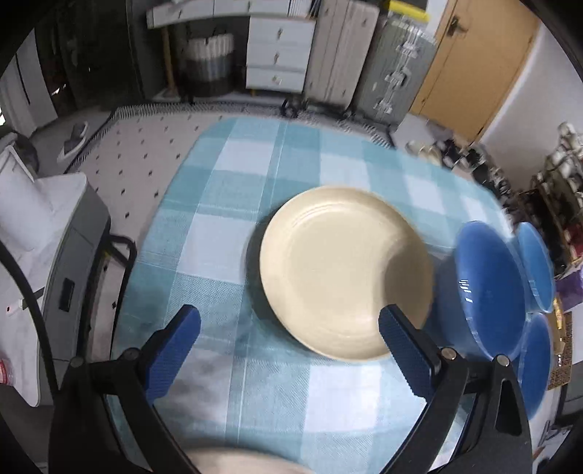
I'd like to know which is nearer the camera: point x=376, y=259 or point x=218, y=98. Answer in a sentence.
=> I'd say point x=376, y=259.
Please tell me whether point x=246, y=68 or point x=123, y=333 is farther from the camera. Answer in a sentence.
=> I'd go with point x=246, y=68.
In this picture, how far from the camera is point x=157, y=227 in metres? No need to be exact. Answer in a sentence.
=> I'd say 0.23 m.
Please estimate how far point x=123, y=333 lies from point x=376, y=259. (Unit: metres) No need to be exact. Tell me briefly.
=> Straight line: 0.29 m.
